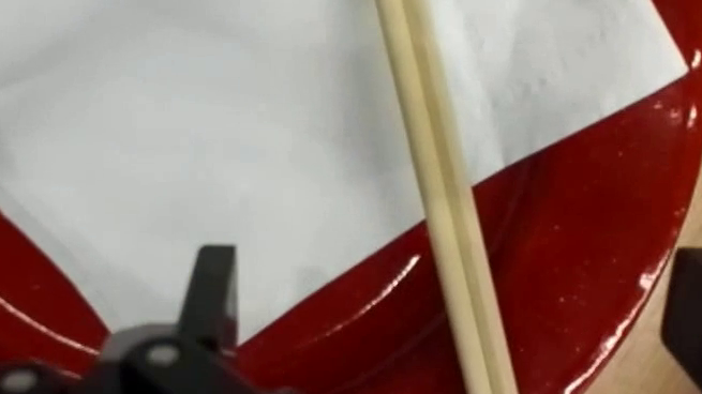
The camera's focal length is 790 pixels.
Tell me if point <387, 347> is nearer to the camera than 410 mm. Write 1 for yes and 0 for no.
1
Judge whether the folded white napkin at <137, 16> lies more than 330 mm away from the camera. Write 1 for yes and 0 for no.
0
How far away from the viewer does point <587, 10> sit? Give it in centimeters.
19.6 cm
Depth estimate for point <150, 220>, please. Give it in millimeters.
207 mm
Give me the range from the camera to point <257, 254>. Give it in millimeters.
213 mm
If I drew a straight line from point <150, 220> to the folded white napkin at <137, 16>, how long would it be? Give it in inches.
2.1 in
